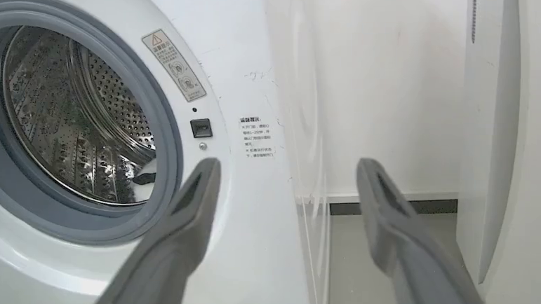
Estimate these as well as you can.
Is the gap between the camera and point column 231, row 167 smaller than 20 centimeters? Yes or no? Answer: no
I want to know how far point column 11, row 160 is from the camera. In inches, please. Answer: About 21 inches from the camera.
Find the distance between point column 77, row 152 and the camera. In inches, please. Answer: Depth: 25 inches.
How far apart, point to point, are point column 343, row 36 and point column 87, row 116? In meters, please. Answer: Just about 0.57 meters.
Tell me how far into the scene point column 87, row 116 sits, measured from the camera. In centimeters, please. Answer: Approximately 65 centimeters.
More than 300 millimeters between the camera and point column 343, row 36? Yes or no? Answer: yes
